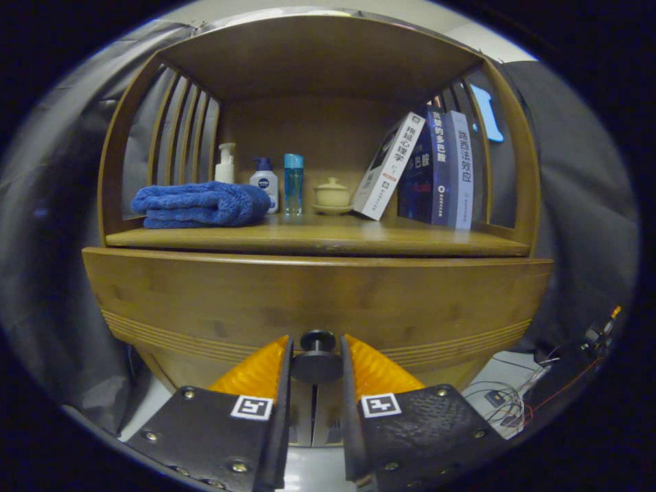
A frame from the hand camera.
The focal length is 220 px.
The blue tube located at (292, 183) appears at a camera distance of 45.5 cm.
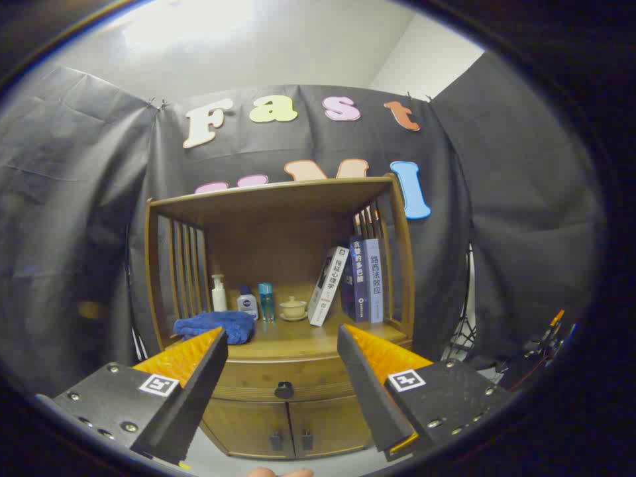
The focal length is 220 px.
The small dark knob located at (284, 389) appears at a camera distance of 31.1 cm.
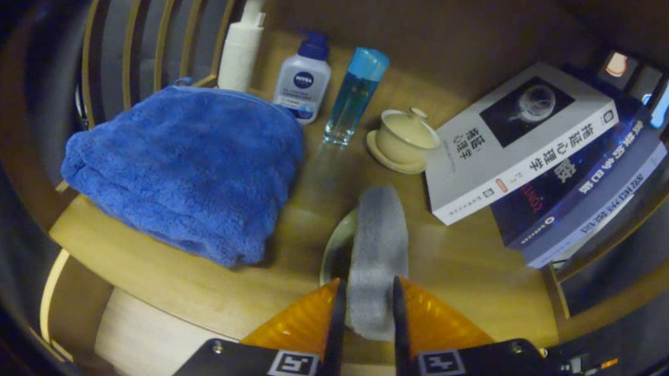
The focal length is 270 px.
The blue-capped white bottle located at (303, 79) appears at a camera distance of 31.6 cm.
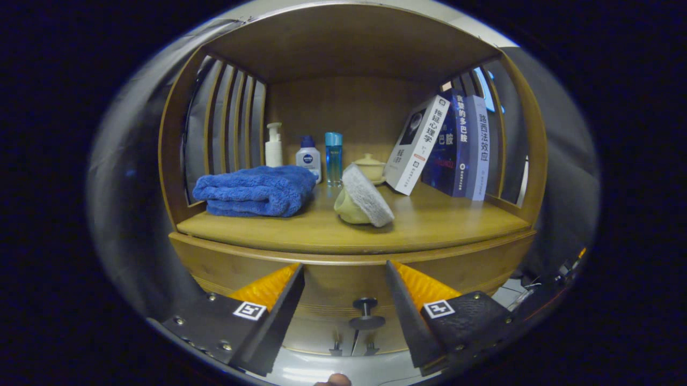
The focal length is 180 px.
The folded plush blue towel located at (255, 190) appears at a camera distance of 20.0 cm.
